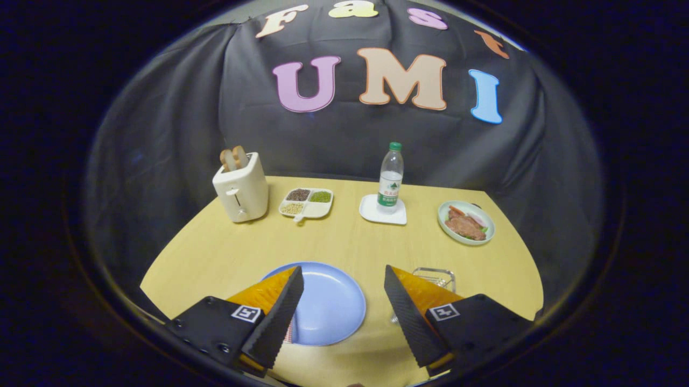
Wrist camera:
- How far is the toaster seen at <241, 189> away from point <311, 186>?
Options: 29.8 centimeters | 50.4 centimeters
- 29.8 centimeters
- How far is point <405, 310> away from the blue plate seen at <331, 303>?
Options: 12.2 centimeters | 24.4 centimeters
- 24.4 centimeters
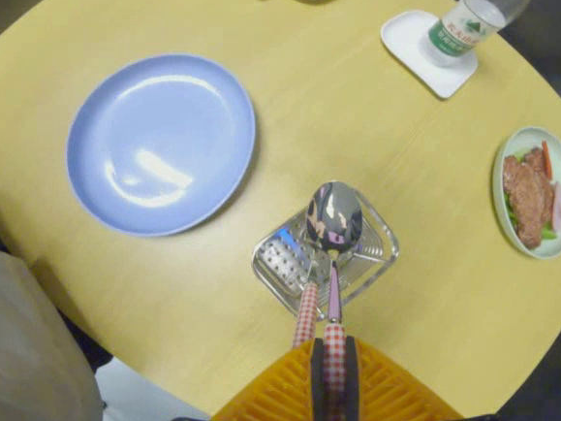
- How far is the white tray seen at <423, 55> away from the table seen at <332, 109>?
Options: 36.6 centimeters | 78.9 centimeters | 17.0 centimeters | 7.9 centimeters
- 17.0 centimeters
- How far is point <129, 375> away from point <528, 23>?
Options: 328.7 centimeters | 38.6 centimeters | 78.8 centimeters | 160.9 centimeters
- 160.9 centimeters
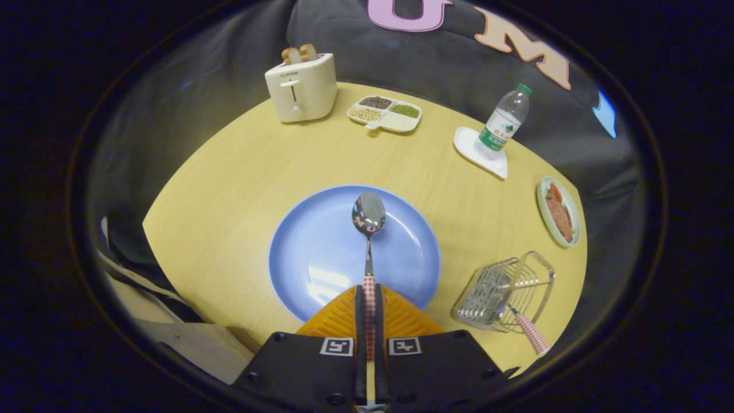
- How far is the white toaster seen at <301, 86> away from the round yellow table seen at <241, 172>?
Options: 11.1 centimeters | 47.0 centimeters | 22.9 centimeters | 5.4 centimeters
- 22.9 centimeters
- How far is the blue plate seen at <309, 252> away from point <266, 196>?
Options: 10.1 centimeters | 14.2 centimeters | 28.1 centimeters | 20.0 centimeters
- 14.2 centimeters
